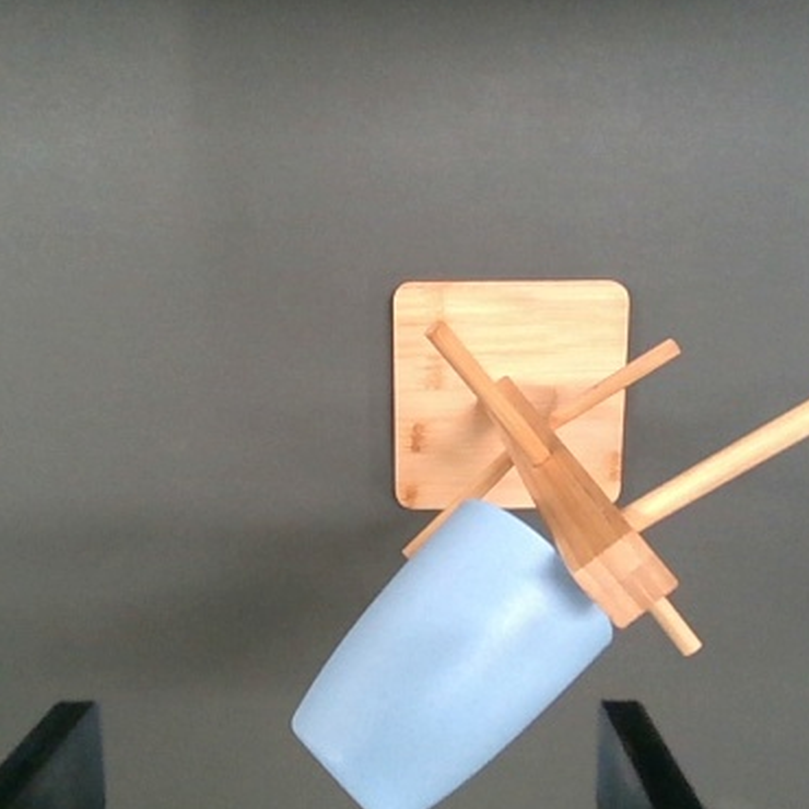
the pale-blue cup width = 7 centimeters
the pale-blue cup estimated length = 11 centimeters
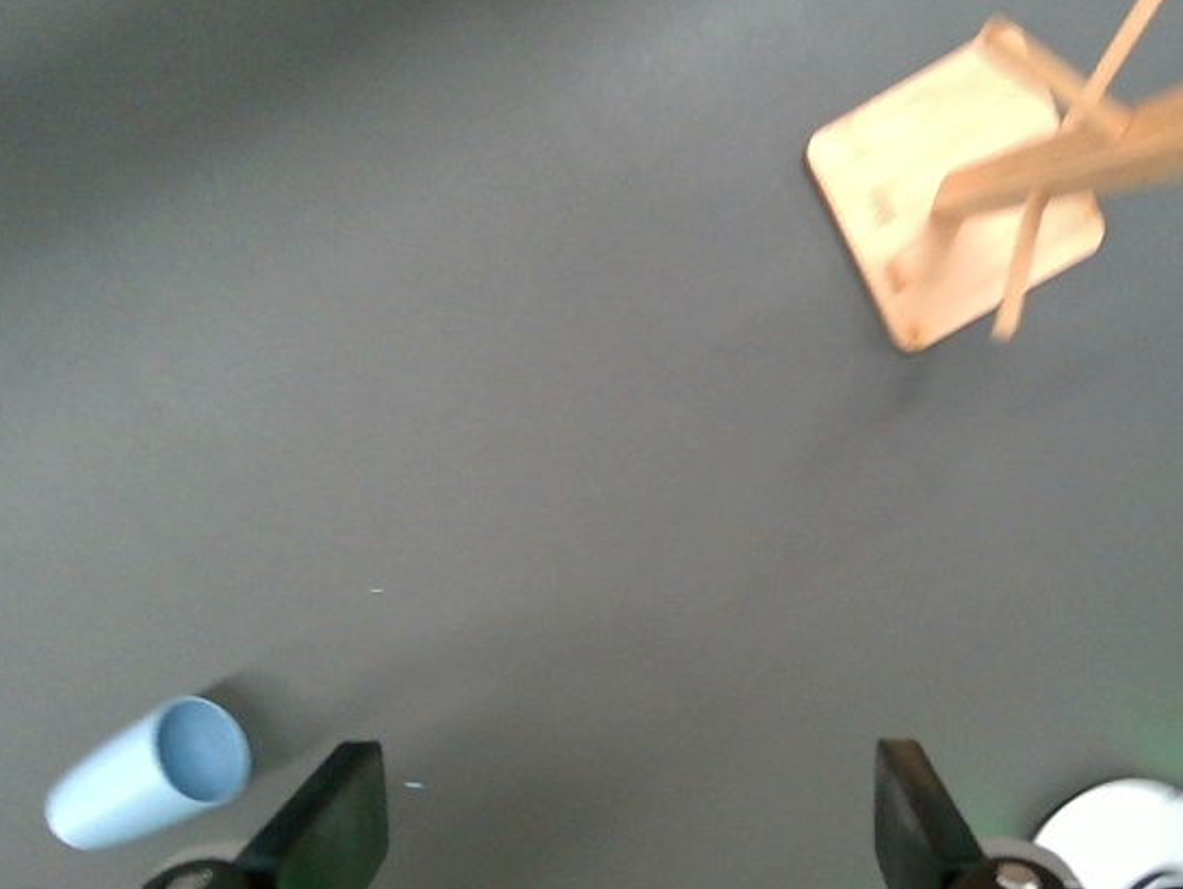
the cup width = 7 centimeters
